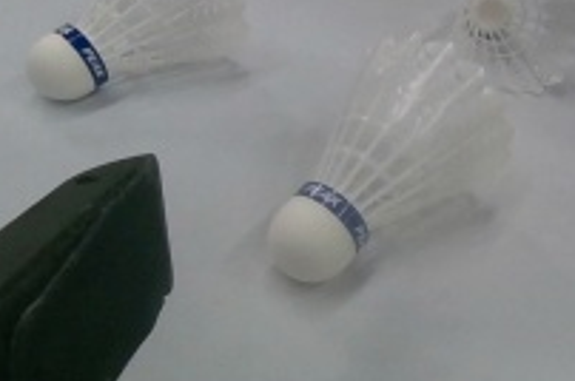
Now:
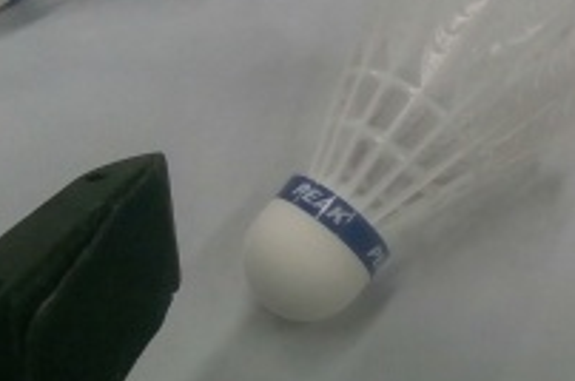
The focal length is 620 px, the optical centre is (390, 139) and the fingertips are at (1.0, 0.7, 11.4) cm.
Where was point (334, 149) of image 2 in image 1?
[332, 165]
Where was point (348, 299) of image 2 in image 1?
[343, 264]
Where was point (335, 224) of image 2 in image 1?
[334, 207]
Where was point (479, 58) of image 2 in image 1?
[426, 104]
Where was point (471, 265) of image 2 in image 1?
[429, 260]
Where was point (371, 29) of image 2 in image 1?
[355, 93]
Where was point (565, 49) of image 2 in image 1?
[481, 99]
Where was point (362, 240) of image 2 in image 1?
[352, 220]
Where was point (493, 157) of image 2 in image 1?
[439, 172]
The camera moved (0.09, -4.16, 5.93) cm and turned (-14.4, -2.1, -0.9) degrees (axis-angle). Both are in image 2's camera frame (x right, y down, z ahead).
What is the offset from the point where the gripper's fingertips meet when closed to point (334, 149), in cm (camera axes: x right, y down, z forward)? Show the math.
Same point in image 1: (332, 165)
Lens distortion: small
With the camera's turn undone = (332, 165) rotated by (14.4, 2.1, 0.9) degrees = (355, 7)
Shift in y = 7 − 149 = -142 px
Pixels from centre = 7 − 139 = -132 px
Depth = (focal length × move down − pixels from centre × move ahead) / shift = (620 × (-4.16) − (-132) × 5.93) / (-142) = (-2579.2 − (-782.76)) / (-142) = -1796.44 / (-142) = 12.7 cm
Right of the camera = (x − centre x) × depth / focal length = (334 − 390) × 12.7 / 620 = -1.1 cm
Down from the camera = (y − centre y) × depth / focal length = (149 − 139) × 12.7 / 620 = 0.2 cm
From the fingertips = (right, down, depth) − fingertips = (-1.1, 0.2, 12.7) − (1.0, 0.7, 11.4) = (-2.1, -0.5, 1.3) cm
Would the fingertips close on that exact spot? maybe
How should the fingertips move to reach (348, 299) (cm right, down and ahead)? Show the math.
Same point in image 1: (343, 264)
Lens distortion: small
With the camera's turn undone = (343, 264) rotated by (14.4, 2.1, 0.9) degrees = (366, 106)
Shift in y = 106 − 299 = -193 px
Pixels from centre = 106 − 139 = -33 px
Depth = (focal length × move down − pixels from centre × move ahead) / shift = (620 × (-4.16) − (-33) × 5.93) / (-193) = (-2579.2 − (-195.69)) / (-193) = -2383.51 / (-193) = 12.3 cm
Right of the camera = (x − centre x) × depth / focal length = (348 − 390) × 12.3 / 620 = -0.8 cm
Down from the camera = (y − centre y) × depth / focal length = (299 − 139) × 12.3 / 620 = 3.2 cm
From the fingertips = (right, down, depth) − fingertips = (-0.8, 3.2, 12.3) − (1.0, 0.7, 11.4) = (-1.8, 2.5, 0.9) cm
Would the fingertips close on that exact spot? no
